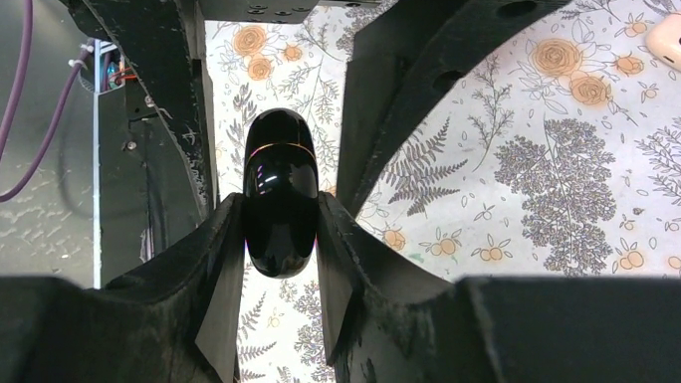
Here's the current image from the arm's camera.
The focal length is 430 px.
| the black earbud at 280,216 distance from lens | 0.12 metres |
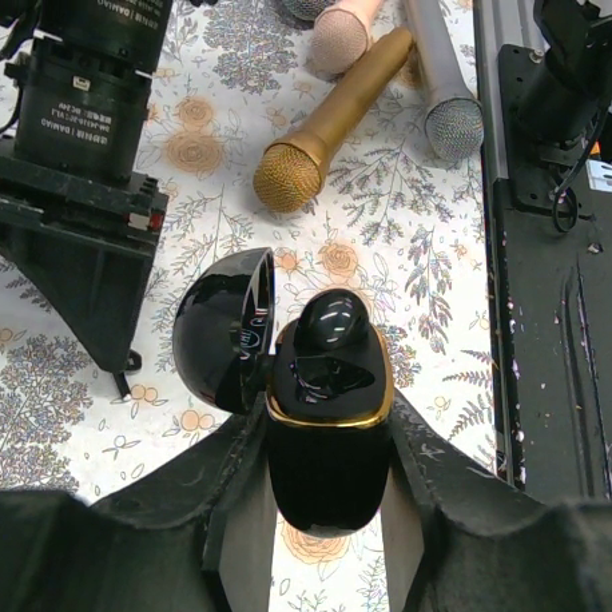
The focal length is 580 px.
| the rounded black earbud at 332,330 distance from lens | 0.11 metres |
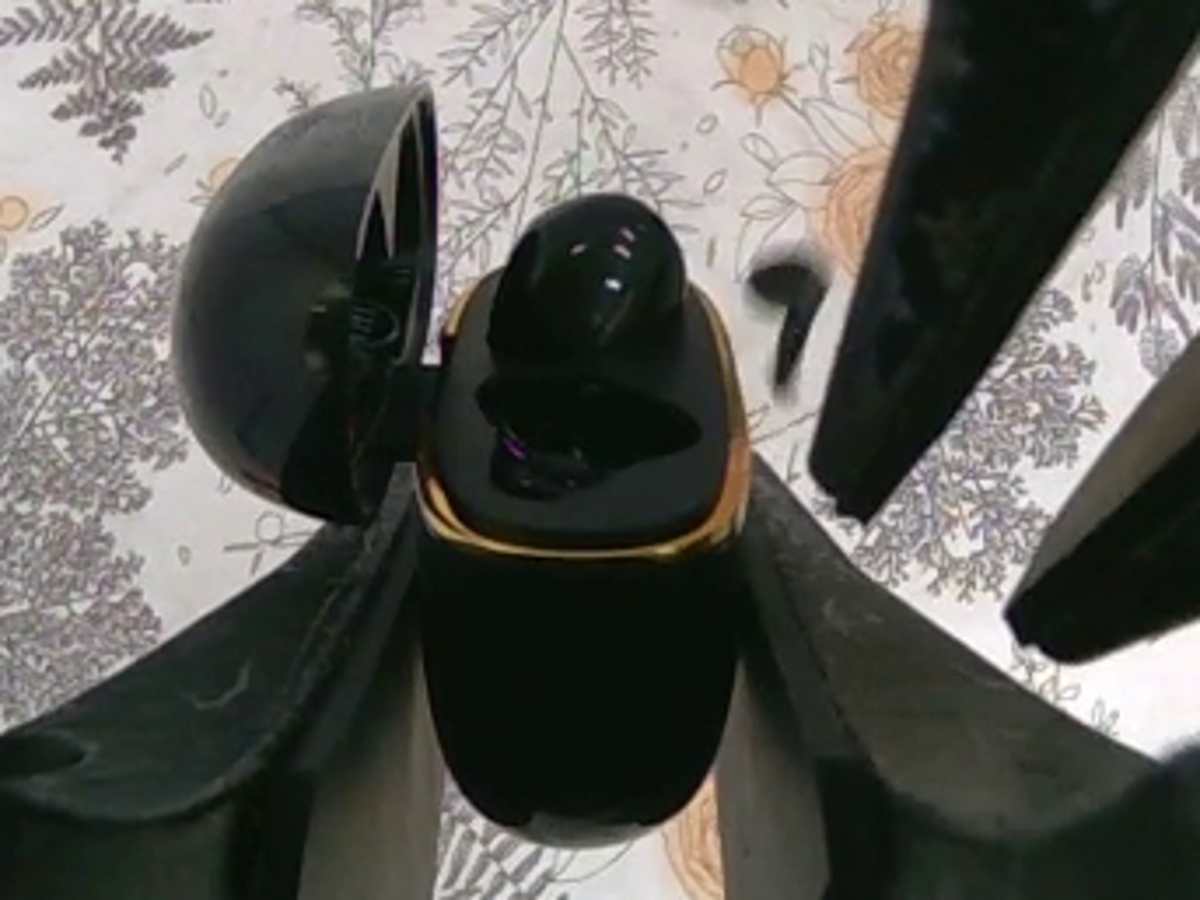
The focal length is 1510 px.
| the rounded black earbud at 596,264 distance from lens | 0.11 metres |
